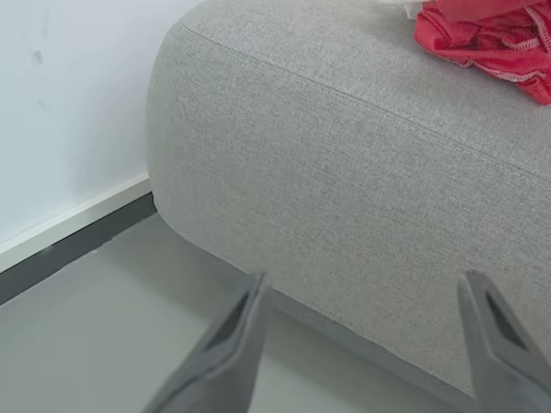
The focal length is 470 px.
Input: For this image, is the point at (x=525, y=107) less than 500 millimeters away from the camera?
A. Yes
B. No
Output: A
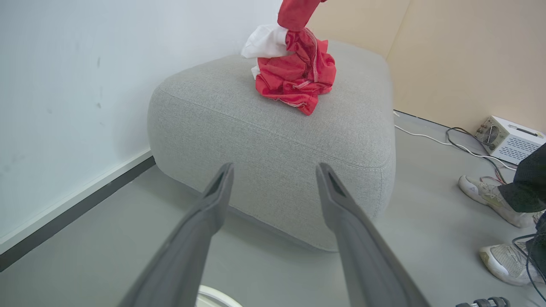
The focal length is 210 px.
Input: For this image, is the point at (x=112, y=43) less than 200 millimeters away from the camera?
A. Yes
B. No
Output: B
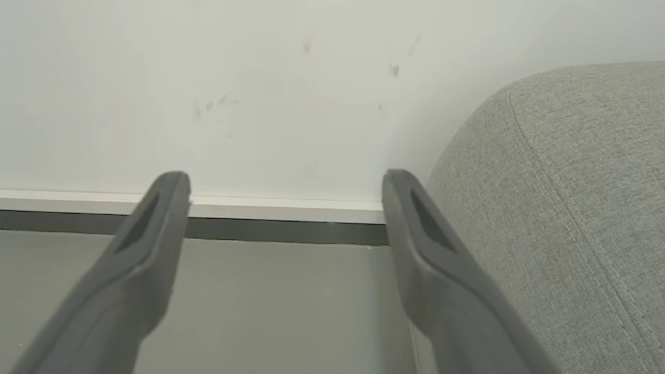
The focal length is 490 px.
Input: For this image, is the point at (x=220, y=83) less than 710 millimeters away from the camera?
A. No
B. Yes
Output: B
